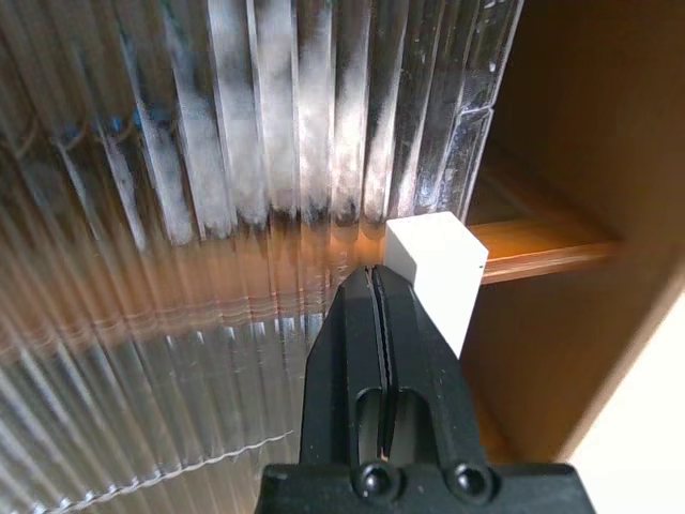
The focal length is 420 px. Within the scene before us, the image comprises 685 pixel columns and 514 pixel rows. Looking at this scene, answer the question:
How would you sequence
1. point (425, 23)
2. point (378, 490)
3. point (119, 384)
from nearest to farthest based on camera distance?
1. point (378, 490)
2. point (425, 23)
3. point (119, 384)

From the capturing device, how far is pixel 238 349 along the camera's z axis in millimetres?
137

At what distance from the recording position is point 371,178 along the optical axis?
0.11 meters

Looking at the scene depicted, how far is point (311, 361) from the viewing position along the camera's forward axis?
76mm

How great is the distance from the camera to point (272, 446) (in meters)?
0.15

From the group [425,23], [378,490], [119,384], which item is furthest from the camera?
[119,384]

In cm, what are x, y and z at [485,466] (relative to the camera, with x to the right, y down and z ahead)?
(2.1, 3.0, 6.0)

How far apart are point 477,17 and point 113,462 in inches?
7.05

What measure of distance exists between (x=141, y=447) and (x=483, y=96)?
6.26 inches

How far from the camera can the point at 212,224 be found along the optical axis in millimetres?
109

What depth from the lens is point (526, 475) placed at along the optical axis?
0.194ft

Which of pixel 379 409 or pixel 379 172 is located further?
pixel 379 172

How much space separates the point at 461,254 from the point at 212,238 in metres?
0.06

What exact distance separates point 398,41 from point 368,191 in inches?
1.43

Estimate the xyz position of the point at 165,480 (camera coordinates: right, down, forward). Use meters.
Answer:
(-0.068, 0.088, 0.165)

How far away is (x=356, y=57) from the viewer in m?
0.09

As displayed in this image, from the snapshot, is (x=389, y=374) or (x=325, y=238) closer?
(x=389, y=374)

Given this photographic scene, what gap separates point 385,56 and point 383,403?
0.07m

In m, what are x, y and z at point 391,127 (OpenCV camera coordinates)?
(0.014, -0.032, 0.105)

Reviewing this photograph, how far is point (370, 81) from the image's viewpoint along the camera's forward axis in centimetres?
9.5

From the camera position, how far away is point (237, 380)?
0.15m

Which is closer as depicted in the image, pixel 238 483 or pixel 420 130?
pixel 420 130

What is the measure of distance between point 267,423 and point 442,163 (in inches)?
4.28
